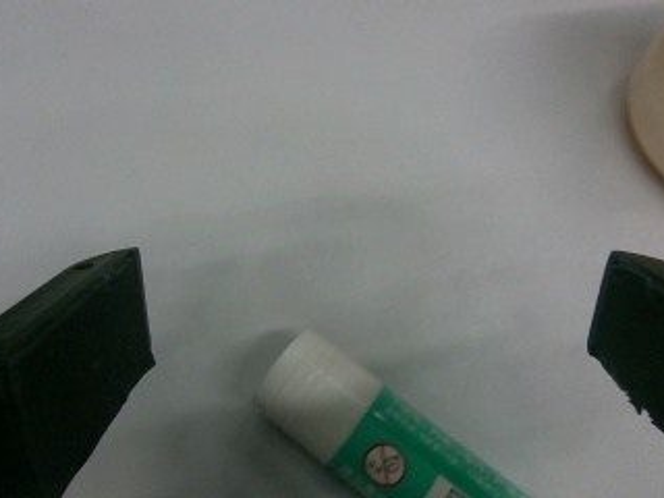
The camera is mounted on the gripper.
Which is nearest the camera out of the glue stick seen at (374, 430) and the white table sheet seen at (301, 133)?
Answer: The glue stick.
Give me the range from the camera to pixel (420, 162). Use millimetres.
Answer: Approximately 176 millimetres.
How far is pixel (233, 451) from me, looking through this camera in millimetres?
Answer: Approximately 129 millimetres.
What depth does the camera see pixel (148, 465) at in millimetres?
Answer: Approximately 125 millimetres.
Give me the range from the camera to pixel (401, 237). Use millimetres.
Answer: Approximately 162 millimetres.
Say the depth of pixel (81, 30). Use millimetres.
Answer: Approximately 192 millimetres.
